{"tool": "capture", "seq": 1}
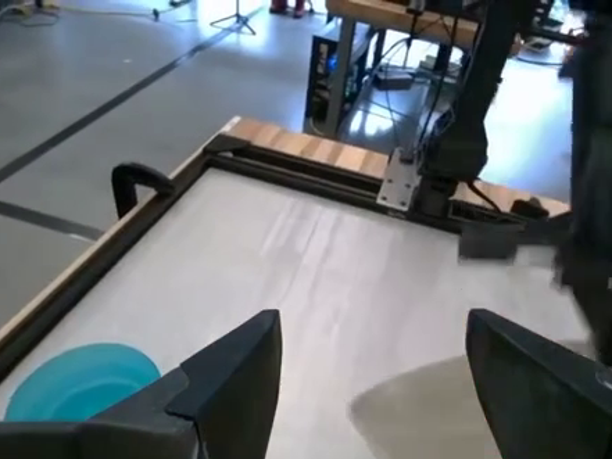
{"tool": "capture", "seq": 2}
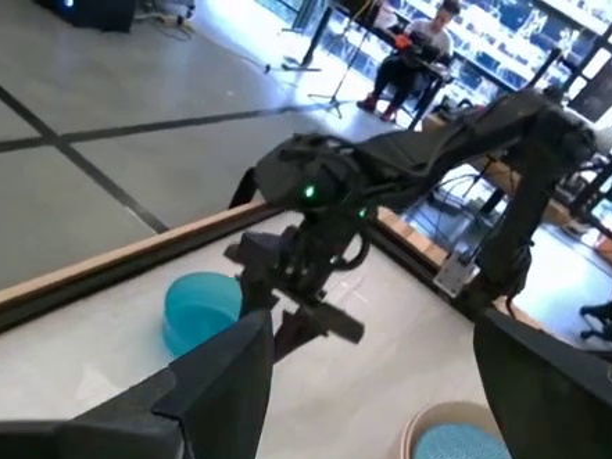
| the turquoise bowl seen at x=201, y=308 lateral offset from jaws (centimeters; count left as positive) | 16.0 |
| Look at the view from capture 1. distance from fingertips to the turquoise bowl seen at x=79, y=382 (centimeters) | 38.4 |
